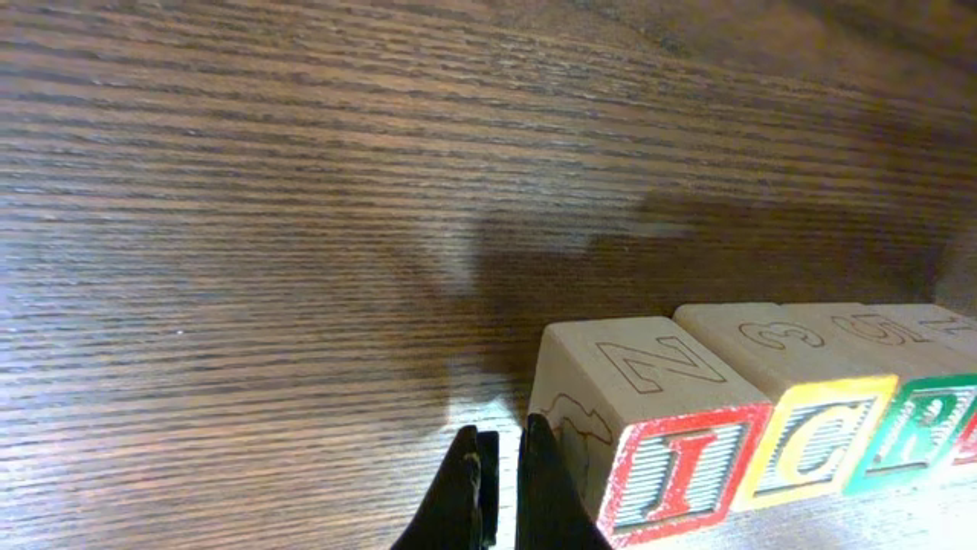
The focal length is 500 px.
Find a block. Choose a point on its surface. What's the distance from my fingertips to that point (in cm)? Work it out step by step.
Where the fingertips would meet: at (483, 451), depth ≈ 9.5 cm
Block: at (657, 413), depth ≈ 7.7 cm
Ahead = object depth - fingertip depth = 7.7 - 9.5 = -1.8 cm
Right of the fingertips ≈ 2.7 cm
Down from the fingertips ≈ -1.2 cm
Distance = √(ahead² + right² + down²) = √((-1.8)² + 2.7² + (-1.2)²) = 3.5 cm
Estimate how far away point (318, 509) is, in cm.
10.1
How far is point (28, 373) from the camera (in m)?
0.074
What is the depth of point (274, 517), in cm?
9.9
